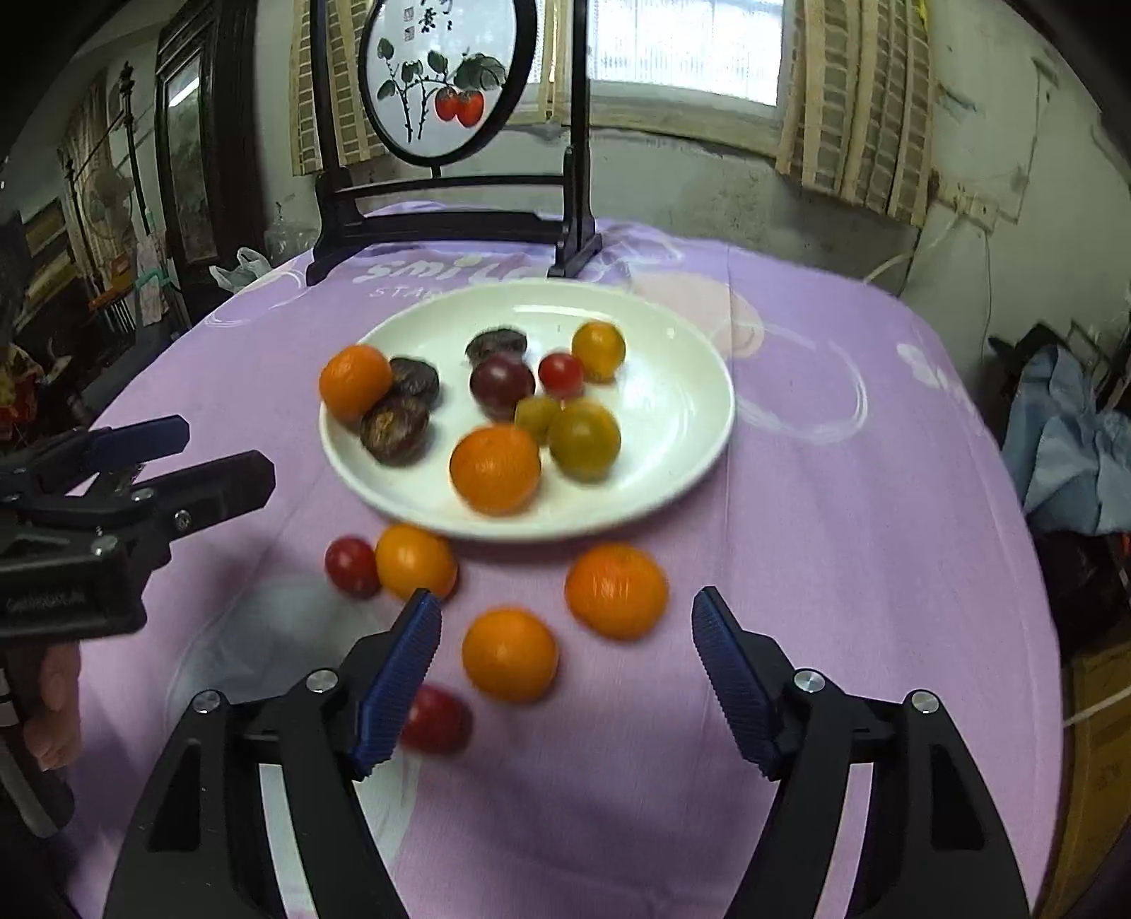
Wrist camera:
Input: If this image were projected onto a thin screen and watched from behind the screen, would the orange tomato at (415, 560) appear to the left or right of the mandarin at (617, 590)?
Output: Right.
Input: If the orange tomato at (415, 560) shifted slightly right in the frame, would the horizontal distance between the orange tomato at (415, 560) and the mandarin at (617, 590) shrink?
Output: Yes.
